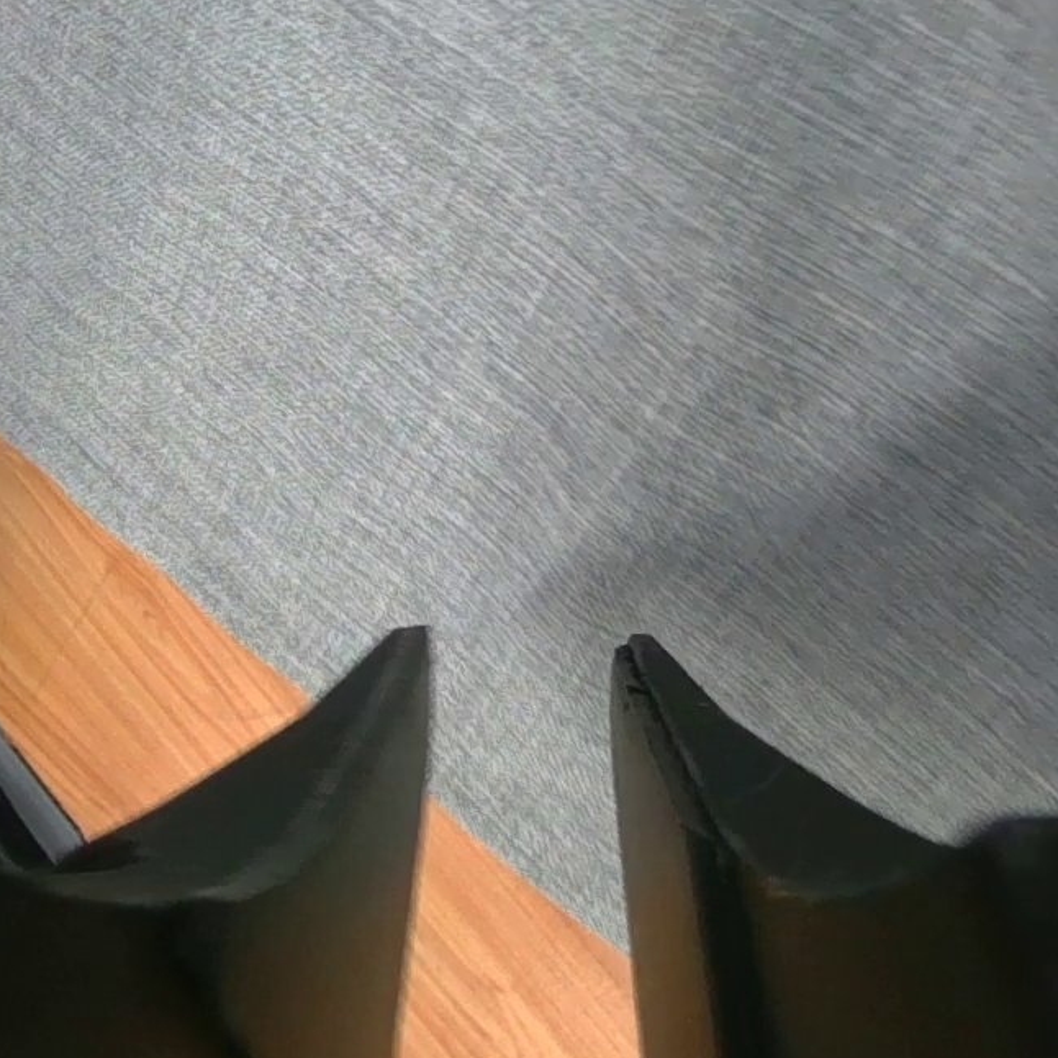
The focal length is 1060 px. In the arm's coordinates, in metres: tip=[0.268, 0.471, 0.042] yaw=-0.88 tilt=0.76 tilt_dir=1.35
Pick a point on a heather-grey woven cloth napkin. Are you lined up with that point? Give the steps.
Heather-grey woven cloth napkin: at (917, 321)
Where the gripper would land if it went straight down: (589, 601)
Gap right in the image ≈ 0.046 m
Gap up in the image ≈ 0.046 m
Image right, in the arm's axes = (cos(yaw), sin(yaw)) = (cos(-0.88), sin(-0.88)) = (0.637, -0.771)
Image up, in the arm's axes = (-sin(yaw), cos(yaw)) = (0.771, 0.637)
Move = gap right × image right + gap up × image up = 0.046 × (0.637, -0.771) + 0.046 × (0.771, 0.637) = (0.065, -0.006) m
New position = tip + move = (0.268, 0.471) + (0.065, -0.006) = (0.333, 0.465) m
Length of the move = √(0.065² + (-0.006)²) = 0.065 m
Lined up (within 0.02 m)? 0.065 ≥ 0.02, so no
